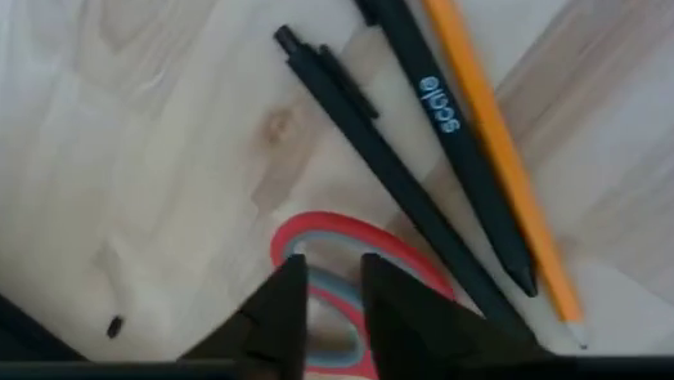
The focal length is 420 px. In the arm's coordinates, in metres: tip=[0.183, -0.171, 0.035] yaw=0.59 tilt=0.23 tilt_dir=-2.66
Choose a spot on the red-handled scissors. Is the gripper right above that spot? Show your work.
Red-handled scissors: at (315, 224)
Going straight down, the gripper lands at: (348, 205)
Error right in the picture ≈ -0.012 m
Error up in the picture ≈ -0.007 m
Picture right, in the arm's axes = (cos(yaw), sin(yaw)) = (cos(0.59), sin(0.59)) = (0.831, 0.556)
Picture up, in the arm's axes = (-sin(yaw), cos(yaw)) = (-0.556, 0.831)
Move = error right × picture right + error up × picture up = -0.012 × (0.831, 0.556) + (-0.007) × (-0.556, 0.831) = (-0.006, -0.012) m
Target = tip + move = (0.183, -0.171) + (-0.006, -0.012) = (0.177, -0.183) m
Length of the move = √((-0.006)² + (-0.012)²) = 0.013 m
Lined up (within 0.02 m)? 0.013 < 0.02, so yes
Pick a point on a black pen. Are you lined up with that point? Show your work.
Black pen: at (327, 80)
Going straight down, the gripper lands at: (348, 205)
Error right in the picture ≈ -0.008 m
Error up in the picture ≈ 0.045 m
Picture right, in the arm's axes = (cos(yaw), sin(yaw)) = (cos(0.59), sin(0.59)) = (0.831, 0.556)
Picture up, in the arm's axes = (-sin(yaw), cos(yaw)) = (-0.556, 0.831)
Move = error right × picture right + error up × picture up = -0.008 × (0.831, 0.556) + 0.045 × (-0.556, 0.831) = (-0.032, 0.033) m
Target = tip + move = (0.183, -0.171) + (-0.032, 0.033) = (0.151, -0.138) m
Length of the move = √((-0.032)² + 0.033²) = 0.046 m
Lined up (within 0.02 m)? 0.046 ≥ 0.02, so no
